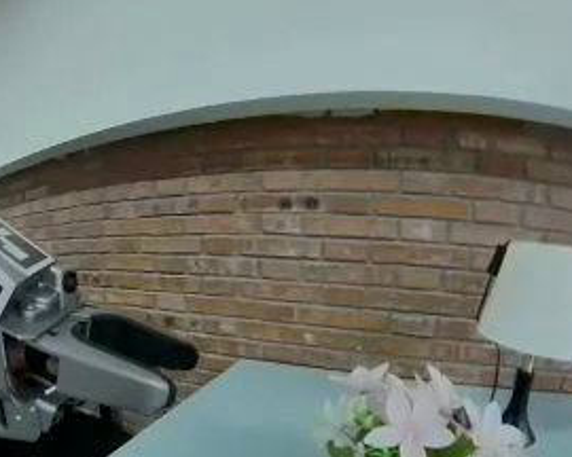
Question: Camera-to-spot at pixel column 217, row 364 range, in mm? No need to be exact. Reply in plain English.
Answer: Depth: 871mm.

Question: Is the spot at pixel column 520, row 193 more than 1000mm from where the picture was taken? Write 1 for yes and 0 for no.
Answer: 0

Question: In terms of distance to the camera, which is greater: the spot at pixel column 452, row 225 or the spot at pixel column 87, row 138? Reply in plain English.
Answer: The more distant is the spot at pixel column 87, row 138.

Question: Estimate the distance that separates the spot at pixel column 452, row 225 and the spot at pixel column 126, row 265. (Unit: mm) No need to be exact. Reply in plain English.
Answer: approx 958mm

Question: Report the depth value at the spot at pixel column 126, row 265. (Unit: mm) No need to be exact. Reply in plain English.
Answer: It's roughly 999mm from the lens.

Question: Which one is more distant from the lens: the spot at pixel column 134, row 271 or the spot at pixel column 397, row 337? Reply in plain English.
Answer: Looks like the spot at pixel column 134, row 271.

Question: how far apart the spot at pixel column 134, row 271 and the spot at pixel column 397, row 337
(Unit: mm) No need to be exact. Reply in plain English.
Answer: Roughly 814mm in a straight line.

